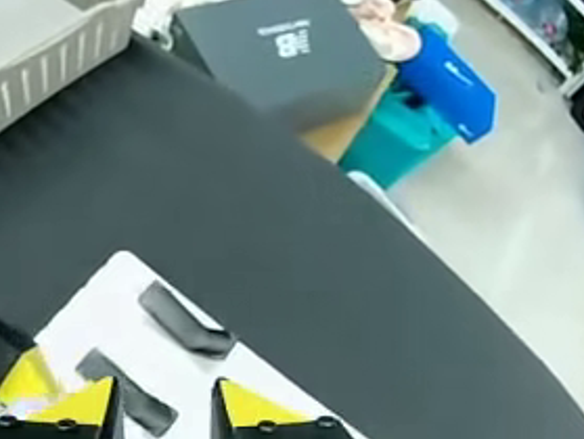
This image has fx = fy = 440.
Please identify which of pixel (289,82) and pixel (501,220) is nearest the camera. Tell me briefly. Pretty sure it's pixel (289,82).
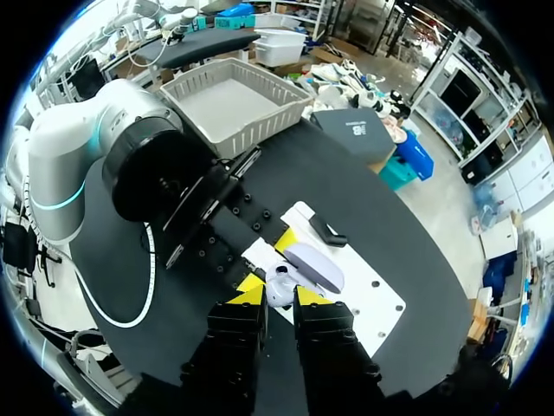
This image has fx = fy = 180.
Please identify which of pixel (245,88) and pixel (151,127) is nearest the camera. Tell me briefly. Pretty sure it's pixel (151,127).
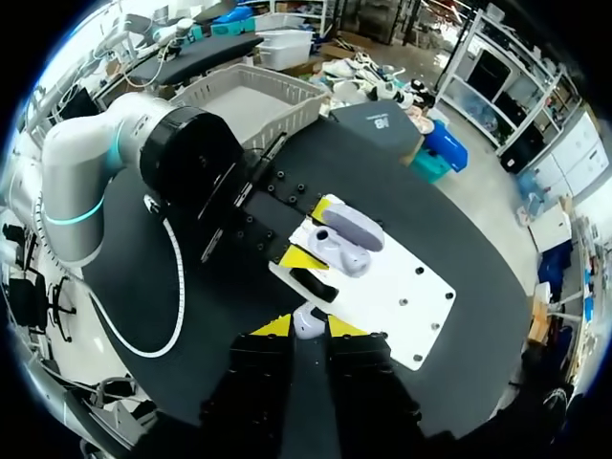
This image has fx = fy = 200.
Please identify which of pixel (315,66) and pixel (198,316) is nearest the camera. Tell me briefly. Pretty sure it's pixel (198,316).
